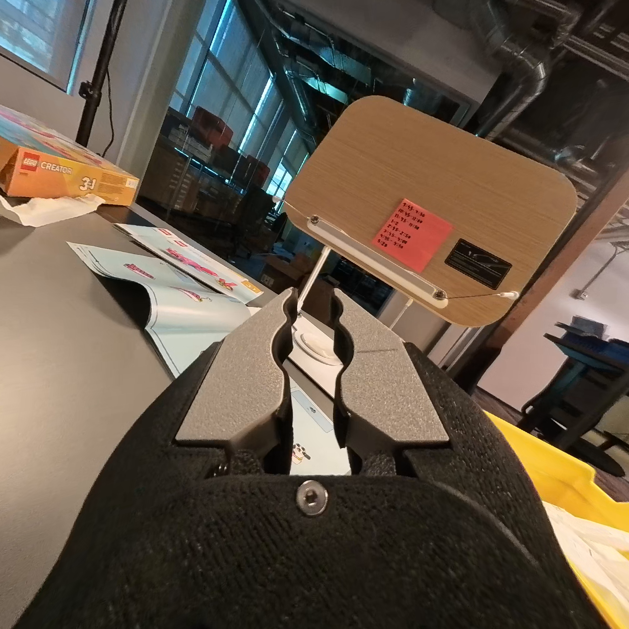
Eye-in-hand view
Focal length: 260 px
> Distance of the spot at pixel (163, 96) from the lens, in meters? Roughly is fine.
Roughly 2.82 m.
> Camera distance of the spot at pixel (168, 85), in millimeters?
That's 2801 mm.
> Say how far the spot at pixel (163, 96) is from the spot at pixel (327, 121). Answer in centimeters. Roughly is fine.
It comes to 280 cm.
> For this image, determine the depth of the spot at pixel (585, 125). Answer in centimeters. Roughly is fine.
Around 232 cm.
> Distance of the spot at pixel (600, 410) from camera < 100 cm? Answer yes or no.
yes
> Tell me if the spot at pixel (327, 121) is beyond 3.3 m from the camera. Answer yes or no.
yes
